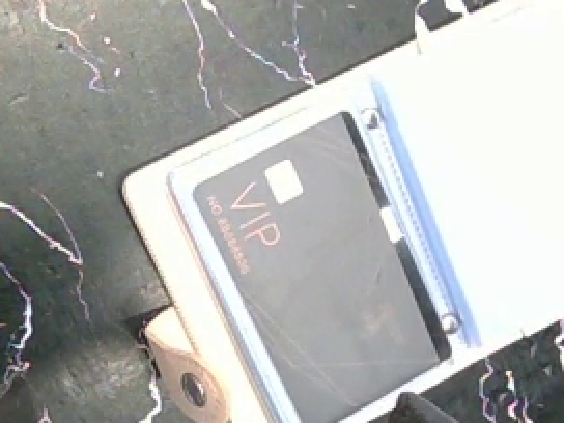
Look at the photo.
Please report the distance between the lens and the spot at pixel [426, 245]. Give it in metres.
0.287 m
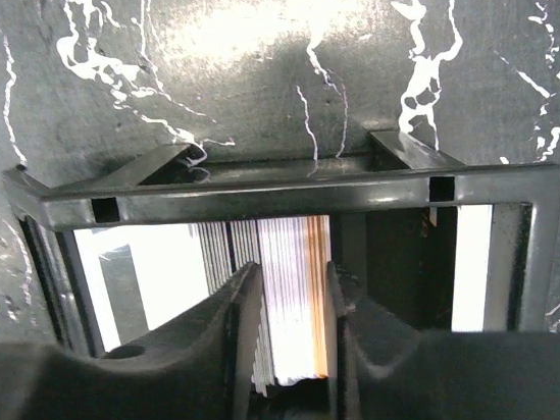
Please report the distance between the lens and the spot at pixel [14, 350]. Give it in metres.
0.038 m
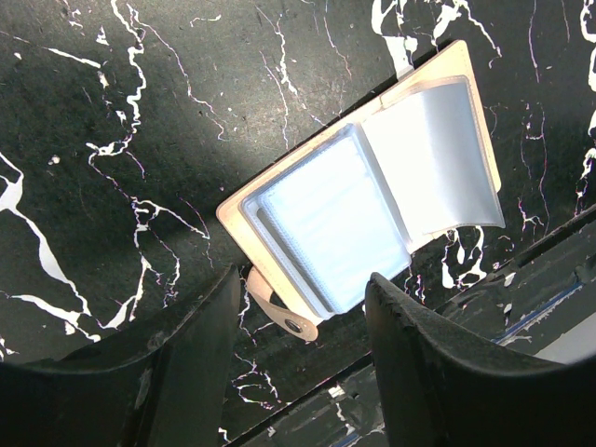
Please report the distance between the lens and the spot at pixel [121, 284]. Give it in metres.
0.196 m
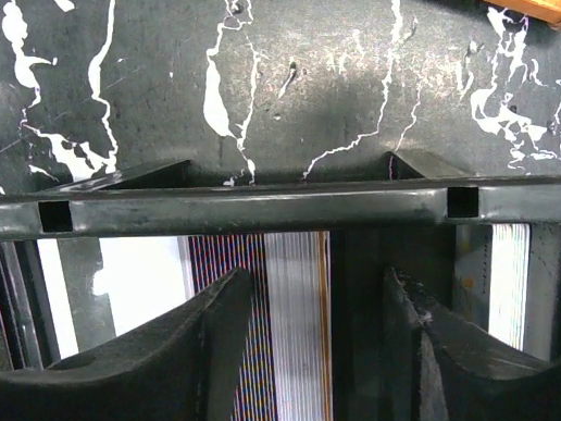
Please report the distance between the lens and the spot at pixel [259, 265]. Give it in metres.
0.147 m
